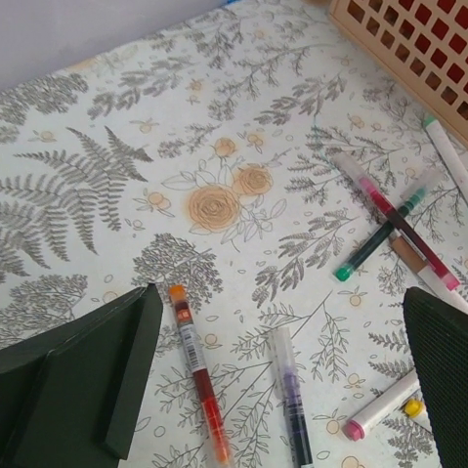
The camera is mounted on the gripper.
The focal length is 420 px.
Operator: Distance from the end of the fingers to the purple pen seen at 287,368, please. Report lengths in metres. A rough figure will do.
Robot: 0.14 m
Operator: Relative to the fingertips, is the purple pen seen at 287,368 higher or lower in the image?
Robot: lower
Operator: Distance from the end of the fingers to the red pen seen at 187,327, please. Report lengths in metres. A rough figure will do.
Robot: 0.14 m
